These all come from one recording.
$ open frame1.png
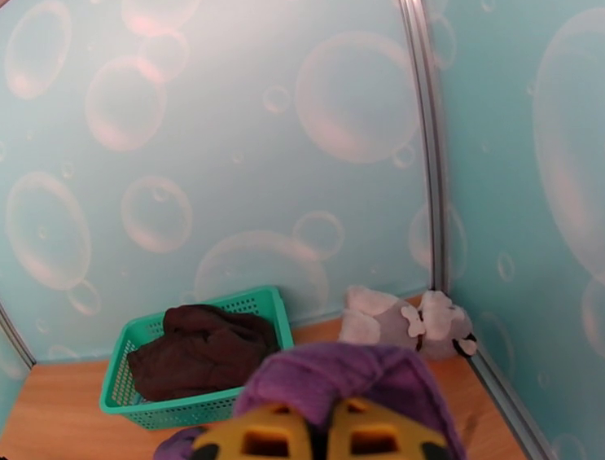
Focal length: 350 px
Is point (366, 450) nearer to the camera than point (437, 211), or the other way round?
Point (366, 450), it seems.
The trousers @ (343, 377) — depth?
3.3 in.
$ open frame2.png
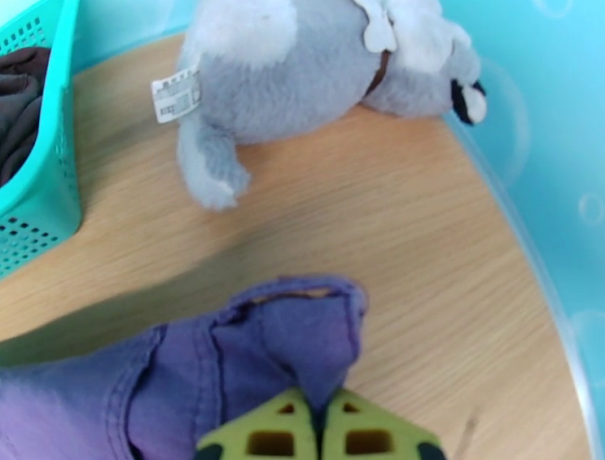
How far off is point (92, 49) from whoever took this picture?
It's about 11.4 in away.
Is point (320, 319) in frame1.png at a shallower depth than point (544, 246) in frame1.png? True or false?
false
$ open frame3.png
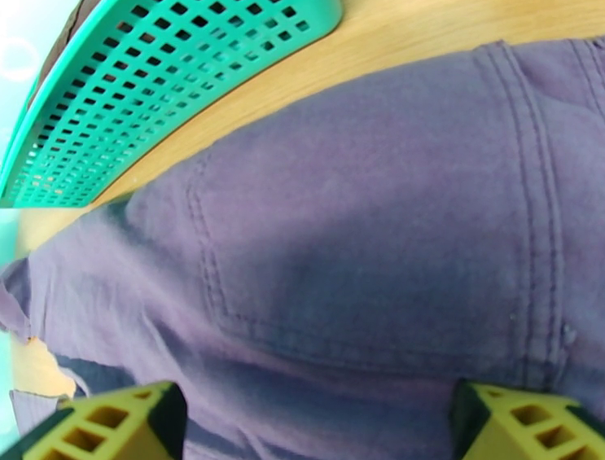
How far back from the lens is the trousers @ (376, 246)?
Around 4.8 in.
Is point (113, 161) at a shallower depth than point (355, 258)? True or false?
false
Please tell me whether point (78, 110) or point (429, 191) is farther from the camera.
Point (78, 110) sits farther back.
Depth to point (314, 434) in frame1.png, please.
The depth is 2.7 in.
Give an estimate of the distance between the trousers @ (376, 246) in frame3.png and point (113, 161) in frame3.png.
It comes to 7.7 in.
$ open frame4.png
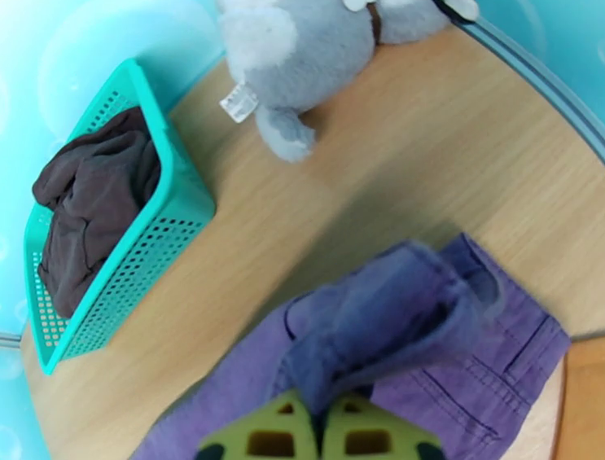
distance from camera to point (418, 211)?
Roughly 10.0 in.
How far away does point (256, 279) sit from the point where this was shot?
It's about 12.0 in away.
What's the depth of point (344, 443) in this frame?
That's 2.5 in.
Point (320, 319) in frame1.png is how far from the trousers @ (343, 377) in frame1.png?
Just about 25.9 in.
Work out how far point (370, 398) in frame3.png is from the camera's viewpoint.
Point (370, 398) in frame3.png sits about 4.5 in away.
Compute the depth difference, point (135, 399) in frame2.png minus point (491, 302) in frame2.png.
-3.3 in.
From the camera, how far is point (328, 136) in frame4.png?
Somewhere near 12.0 in.
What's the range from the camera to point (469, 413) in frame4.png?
It's roughly 7.5 in from the lens.
